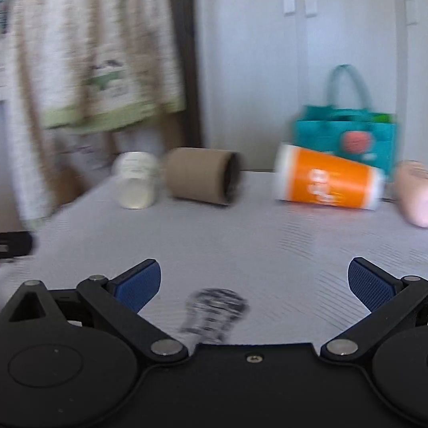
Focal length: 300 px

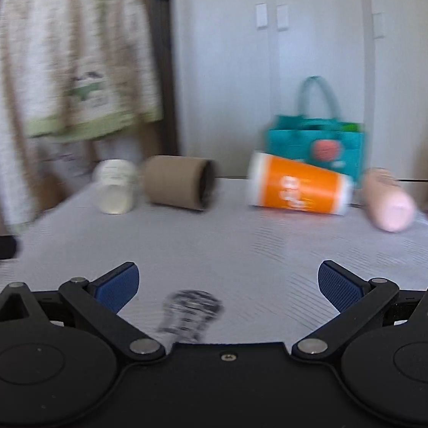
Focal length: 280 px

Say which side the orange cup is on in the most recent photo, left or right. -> right
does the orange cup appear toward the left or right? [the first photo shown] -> right
